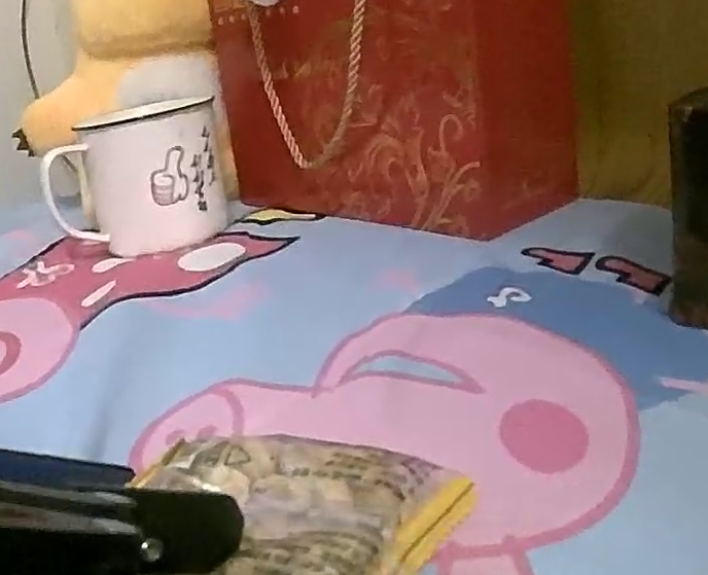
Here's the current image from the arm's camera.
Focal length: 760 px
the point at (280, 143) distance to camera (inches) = 19
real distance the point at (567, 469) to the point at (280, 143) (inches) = 13
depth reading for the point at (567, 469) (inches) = 8
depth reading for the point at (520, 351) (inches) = 11
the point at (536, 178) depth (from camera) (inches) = 17
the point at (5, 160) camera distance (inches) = 29
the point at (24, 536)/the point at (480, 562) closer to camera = point at (24, 536)
